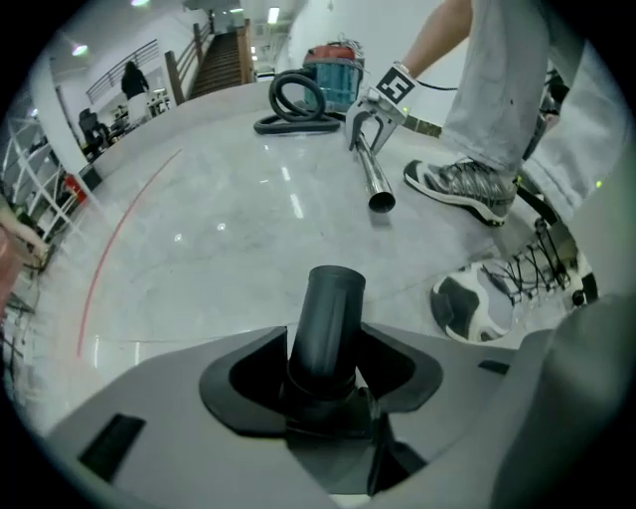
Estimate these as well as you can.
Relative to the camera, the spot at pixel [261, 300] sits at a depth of 15.3 cm.
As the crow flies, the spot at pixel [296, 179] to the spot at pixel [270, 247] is 17.2 cm.
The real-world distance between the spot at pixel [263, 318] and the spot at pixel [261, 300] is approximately 2.0 cm.
